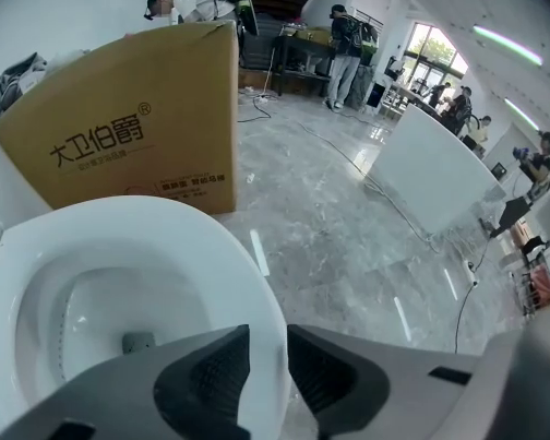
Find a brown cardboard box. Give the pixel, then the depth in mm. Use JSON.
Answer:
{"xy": [136, 115], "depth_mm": 325}

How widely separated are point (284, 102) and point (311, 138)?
1.172 metres

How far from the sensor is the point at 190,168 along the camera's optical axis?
0.523 m

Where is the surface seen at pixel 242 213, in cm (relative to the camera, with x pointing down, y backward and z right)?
(-3.2, -76.8, -15.1)

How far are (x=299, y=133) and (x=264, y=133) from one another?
13.15 inches

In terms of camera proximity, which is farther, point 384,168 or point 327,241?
point 384,168

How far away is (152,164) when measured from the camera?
1.482 feet

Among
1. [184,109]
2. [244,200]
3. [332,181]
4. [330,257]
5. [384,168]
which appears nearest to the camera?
[184,109]

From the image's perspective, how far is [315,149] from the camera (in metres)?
1.303

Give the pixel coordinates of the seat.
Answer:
(236, 278)

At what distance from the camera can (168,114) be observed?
1.192 feet

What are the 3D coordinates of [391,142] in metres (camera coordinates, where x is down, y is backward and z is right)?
(-0.653, -1.160, 0.940)

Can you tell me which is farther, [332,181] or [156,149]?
[332,181]

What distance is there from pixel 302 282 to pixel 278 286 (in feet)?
0.323

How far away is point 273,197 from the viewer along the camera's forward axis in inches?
34.21

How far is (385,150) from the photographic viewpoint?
1.220 meters

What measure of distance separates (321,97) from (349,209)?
9.936 feet

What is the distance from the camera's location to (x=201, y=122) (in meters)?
0.421

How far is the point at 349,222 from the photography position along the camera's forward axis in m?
0.851
